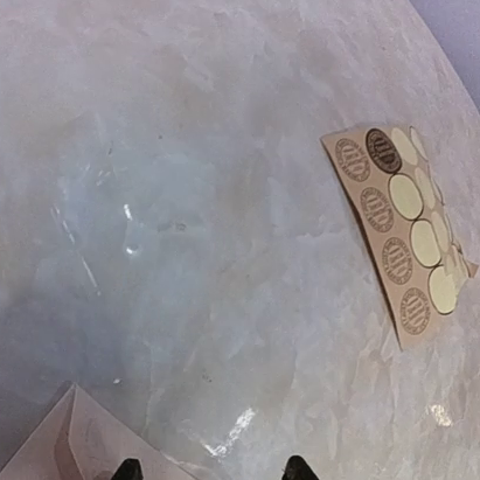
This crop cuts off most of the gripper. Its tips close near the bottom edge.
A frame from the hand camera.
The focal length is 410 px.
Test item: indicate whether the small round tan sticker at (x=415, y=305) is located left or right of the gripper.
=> Right
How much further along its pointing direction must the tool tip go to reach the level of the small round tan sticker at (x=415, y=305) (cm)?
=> 10.3cm
